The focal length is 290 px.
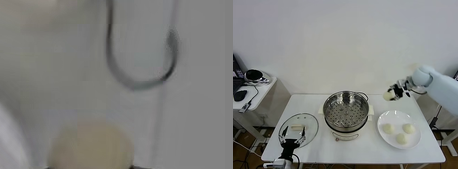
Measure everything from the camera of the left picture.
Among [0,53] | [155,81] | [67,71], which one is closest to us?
[0,53]

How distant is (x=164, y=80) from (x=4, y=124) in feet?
1.029

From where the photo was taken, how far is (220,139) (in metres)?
0.626

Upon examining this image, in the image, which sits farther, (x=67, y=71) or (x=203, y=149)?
(x=203, y=149)

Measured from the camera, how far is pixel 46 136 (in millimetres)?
429

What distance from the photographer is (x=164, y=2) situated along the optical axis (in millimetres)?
596

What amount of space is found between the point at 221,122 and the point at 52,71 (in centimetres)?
38.3

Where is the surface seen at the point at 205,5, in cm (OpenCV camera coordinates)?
(19.4, -16.4, 65.7)

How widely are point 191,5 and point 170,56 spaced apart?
12.9 centimetres

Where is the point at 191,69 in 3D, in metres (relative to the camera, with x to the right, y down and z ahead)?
(0.155, -0.028, 0.609)

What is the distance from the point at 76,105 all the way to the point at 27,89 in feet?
0.276

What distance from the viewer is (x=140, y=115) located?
0.528m

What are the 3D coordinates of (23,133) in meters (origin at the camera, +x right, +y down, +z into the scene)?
(-0.129, 0.070, 0.409)

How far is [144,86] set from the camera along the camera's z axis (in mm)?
540

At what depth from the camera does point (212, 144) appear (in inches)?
24.07

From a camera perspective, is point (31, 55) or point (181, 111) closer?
point (31, 55)

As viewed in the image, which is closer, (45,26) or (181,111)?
(45,26)

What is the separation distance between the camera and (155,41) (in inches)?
22.36

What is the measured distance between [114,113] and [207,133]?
0.224 m

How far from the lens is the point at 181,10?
0.618 meters

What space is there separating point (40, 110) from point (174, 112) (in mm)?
265

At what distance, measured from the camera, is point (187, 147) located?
57.5 centimetres

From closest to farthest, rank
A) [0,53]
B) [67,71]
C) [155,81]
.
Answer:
[0,53] < [67,71] < [155,81]
